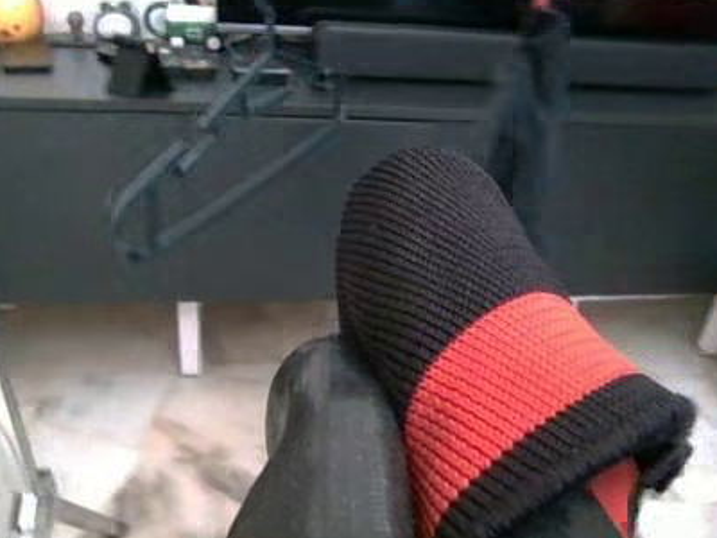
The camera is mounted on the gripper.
Is the spot at [658, 483] less than 3.7 cm away from where the picture was taken? True or false? Answer: false
Is the camera more than 80 cm away from the spot at [221, 47]? True or false? Answer: true
How much distance separates the camera from the spot at [9, 34] (centimeters)? Just the number. Answer: 120.7
How far off is the spot at [377, 221] from the spot at [208, 492] (centimeters)? Just the number. Answer: 110.6
Is the spot at [377, 221] nearer to the camera than the spot at [208, 492], or the other way round? Answer: spot at [377, 221]
Where along the depth axis is the spot at [459, 440], counting from the camera (centimeters)? Just the number. Answer: 6.4
